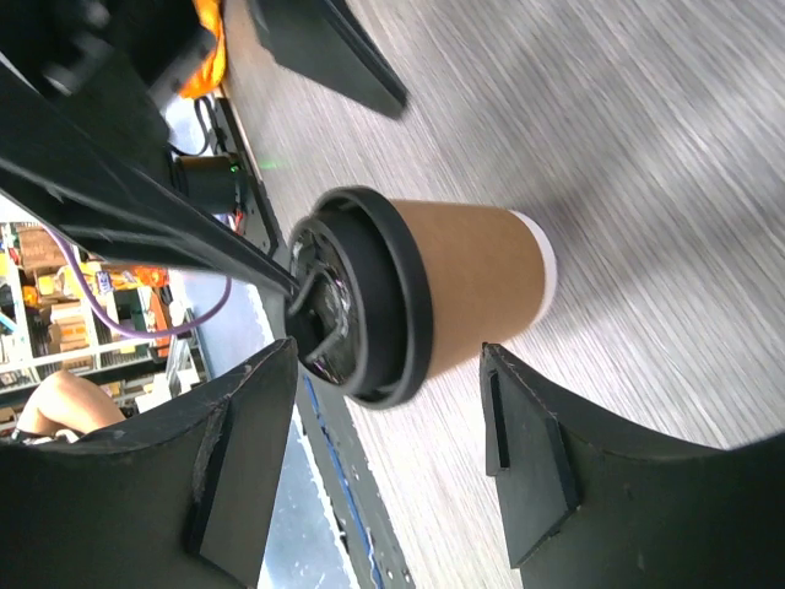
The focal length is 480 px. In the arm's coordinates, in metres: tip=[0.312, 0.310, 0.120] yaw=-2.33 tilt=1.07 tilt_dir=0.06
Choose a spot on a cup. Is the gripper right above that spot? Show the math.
Cup: pixel (472, 288)
Spot straight below the gripper: (426, 341)
Offset right in the picture ≈ -0.007 m (measured in the arm's xy plane; from this camera angle, the point appears right of the landing spot)
Offset up in the picture ≈ 0.013 m
Picture right, in the arm's axes = (cos(yaw), sin(yaw)) = (cos(-2.33), sin(-2.33)) = (-0.688, -0.725)
Picture up, in the arm's axes = (-sin(yaw), cos(yaw)) = (0.725, -0.688)
Move = offset right × picture right + offset up × picture up = -0.007 × (-0.688, -0.725) + 0.013 × (0.725, -0.688) = (0.014, -0.004) m
New position = tip + move = (0.312, 0.310) + (0.014, -0.004) = (0.326, 0.306) m
Length of the move = √(0.014² + (-0.004)²) = 0.015 m
Lined up (within 0.02 m)? 0.015 < 0.02, so yes
